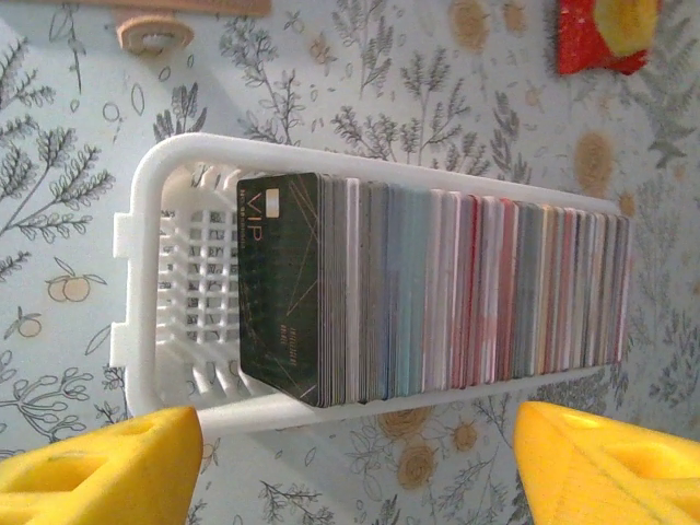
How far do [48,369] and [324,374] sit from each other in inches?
4.16

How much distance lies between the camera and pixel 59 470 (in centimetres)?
7.0

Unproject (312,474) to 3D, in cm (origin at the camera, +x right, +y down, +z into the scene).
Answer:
(-2.1, 11.0, 22.0)

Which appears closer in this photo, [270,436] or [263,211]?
[263,211]

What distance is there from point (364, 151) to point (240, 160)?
0.280 feet

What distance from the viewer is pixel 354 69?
0.210 meters

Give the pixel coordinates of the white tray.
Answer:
(164, 219)

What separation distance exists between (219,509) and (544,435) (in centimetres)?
17.5

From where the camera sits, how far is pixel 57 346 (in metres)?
0.161

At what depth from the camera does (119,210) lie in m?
0.167

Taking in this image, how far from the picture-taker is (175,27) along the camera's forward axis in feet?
0.434

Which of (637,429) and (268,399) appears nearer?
(637,429)

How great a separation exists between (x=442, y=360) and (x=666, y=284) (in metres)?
0.309

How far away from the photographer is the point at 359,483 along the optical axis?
0.770ft

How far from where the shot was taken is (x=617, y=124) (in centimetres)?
31.6

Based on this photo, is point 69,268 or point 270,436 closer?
point 69,268

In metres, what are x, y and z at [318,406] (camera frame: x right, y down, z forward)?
(-0.012, 0.052, 0.155)

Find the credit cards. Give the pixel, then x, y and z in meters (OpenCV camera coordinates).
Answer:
(470, 290), at (0.050, 0.012, 0.183)

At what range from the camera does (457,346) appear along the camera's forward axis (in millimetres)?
182
